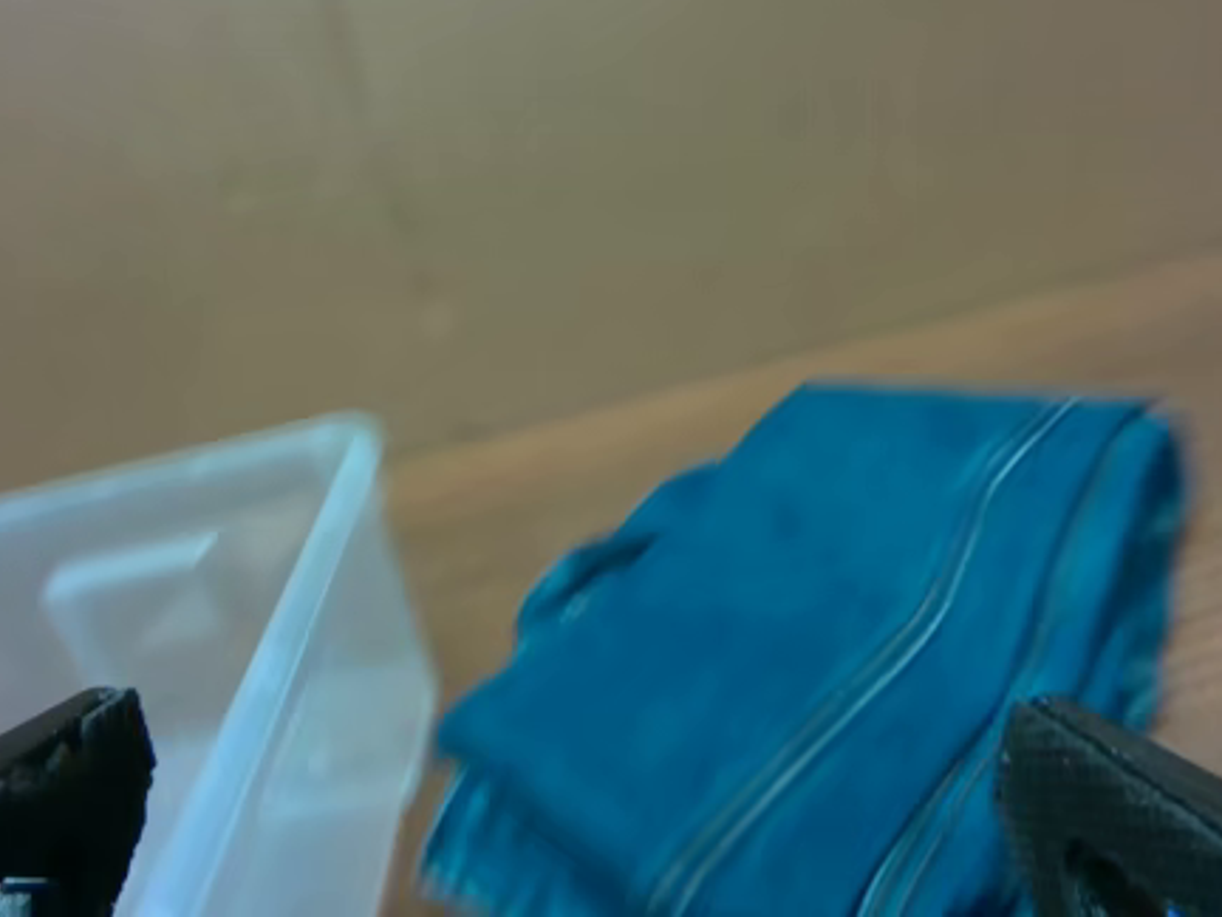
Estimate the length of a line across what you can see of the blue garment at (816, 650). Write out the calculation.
Physical size ≈ 23.4 cm
Endpoints: (519, 650), (1158, 650)
Size in the image = 1158 − 519 = 639 px
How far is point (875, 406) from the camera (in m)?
0.44
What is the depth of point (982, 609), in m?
0.32
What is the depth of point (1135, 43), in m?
0.57
